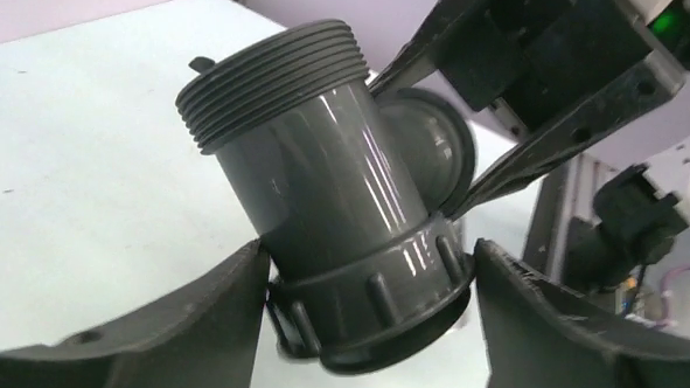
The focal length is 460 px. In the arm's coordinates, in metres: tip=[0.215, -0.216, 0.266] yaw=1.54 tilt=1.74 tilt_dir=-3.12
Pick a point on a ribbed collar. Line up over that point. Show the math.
Ribbed collar: at (374, 292)
Where the gripper would land: (373, 240)
Offset right in the image ≈ -0.003 m
Offset up in the image ≈ -0.027 m
Image right, in the arm's axes = (cos(yaw), sin(yaw)) = (cos(1.54), sin(1.54)) = (0.031, 1.000)
Image up, in the arm's axes = (-sin(yaw), cos(yaw)) = (-1.000, 0.031)
Move = offset right × image right + offset up × image up = -0.003 × (0.031, 1.000) + (-0.027) × (-1.000, 0.031) = (0.027, -0.004) m
Target = tip + move = (0.215, -0.216) + (0.027, -0.004) = (0.242, -0.220) m
Distance to move = √(0.027² + (-0.004)²) = 0.027 m
Lined up before moving (within 0.02 m)? 0.027 ≥ 0.02, so no
